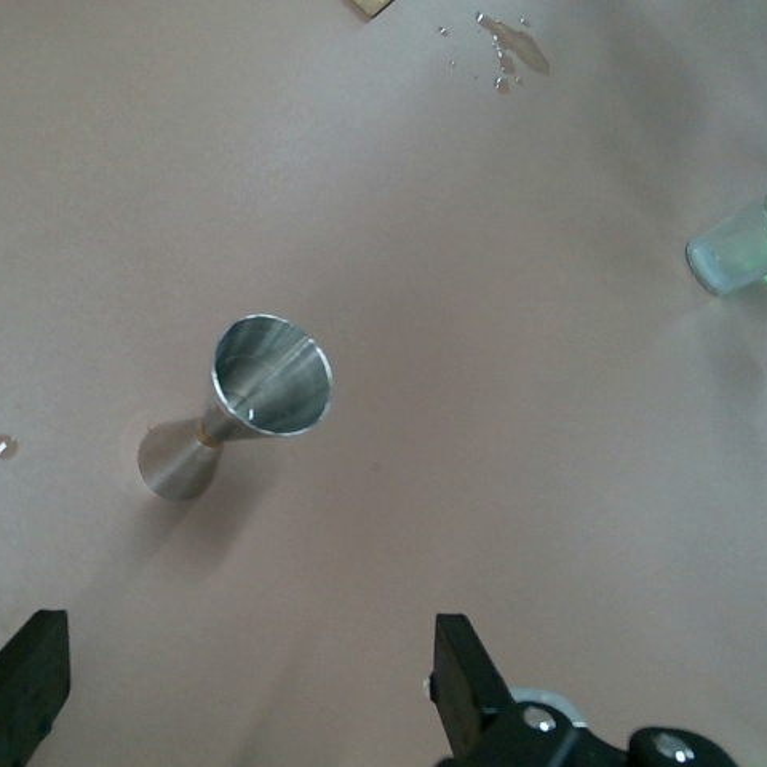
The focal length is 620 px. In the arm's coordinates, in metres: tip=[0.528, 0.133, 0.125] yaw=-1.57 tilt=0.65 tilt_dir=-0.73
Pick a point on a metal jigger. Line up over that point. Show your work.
Metal jigger: pixel (272, 382)
Where the gripper would land: (136, 630)
Offset right in the picture ≈ 0.029 m
Offset up in the picture ≈ 0.094 m
Picture right, in the arm's axes = (cos(yaw), sin(yaw)) = (cos(-1.57), sin(-1.57)) = (0.001, -1.000)
Picture up, in the arm's axes = (-sin(yaw), cos(yaw)) = (1.000, 0.001)
Move = offset right × picture right + offset up × picture up = 0.029 × (0.001, -1.000) + 0.094 × (1.000, 0.001) = (0.094, -0.029) m
Target = tip + move = (0.528, 0.133) + (0.094, -0.029) = (0.622, 0.104) m
Distance to move = √(0.094² + (-0.029)²) = 0.098 m
Lined up already (within 0.02 m)? 0.098 ≥ 0.02, so no
